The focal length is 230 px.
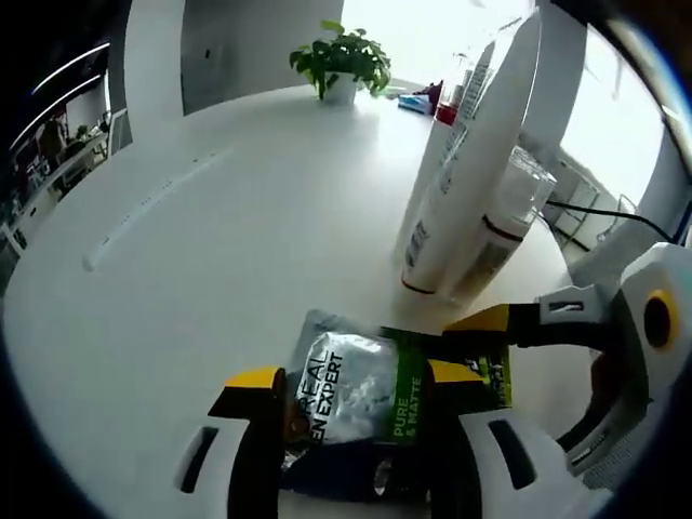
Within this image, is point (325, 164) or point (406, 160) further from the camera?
point (406, 160)

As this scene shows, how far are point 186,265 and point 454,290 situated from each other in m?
0.215

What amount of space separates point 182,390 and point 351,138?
45.3 cm

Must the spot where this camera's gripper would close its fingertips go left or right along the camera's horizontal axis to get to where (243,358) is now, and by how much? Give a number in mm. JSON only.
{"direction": "left", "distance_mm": 65}

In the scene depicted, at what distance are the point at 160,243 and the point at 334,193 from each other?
0.203m

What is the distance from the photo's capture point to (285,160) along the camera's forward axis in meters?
0.305

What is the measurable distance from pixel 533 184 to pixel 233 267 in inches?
8.32

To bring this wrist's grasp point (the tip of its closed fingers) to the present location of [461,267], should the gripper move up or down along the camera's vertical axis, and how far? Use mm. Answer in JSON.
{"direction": "up", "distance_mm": 46}

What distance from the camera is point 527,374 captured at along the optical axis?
0.129m

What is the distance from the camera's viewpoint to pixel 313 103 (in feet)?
2.196

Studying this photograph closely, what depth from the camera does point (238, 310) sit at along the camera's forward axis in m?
0.145

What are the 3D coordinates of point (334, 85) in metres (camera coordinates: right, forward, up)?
(-0.060, 0.633, 0.605)

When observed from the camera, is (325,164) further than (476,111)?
Yes

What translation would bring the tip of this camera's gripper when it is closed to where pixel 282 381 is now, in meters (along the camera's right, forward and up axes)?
(-0.030, -0.029, -0.008)

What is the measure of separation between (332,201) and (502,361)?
22.3cm

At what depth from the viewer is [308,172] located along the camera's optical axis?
0.932 ft

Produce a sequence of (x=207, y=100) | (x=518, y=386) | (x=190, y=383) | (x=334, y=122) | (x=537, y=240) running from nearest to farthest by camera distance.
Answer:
(x=190, y=383) → (x=518, y=386) → (x=537, y=240) → (x=334, y=122) → (x=207, y=100)

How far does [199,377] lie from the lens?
107 mm

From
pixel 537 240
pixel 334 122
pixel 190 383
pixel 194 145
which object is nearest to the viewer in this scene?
pixel 190 383

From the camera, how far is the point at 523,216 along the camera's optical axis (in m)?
0.096

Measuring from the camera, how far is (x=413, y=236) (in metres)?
0.123

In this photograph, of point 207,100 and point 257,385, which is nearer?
point 257,385

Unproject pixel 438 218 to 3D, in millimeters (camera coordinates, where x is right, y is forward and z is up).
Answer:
(40, 100, 19)

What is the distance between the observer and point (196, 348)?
0.391 ft

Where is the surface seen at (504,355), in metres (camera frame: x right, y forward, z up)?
(0.117, 0.136, -0.073)

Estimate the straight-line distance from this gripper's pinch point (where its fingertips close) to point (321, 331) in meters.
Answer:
0.025

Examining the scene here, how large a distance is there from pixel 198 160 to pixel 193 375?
1.133 ft
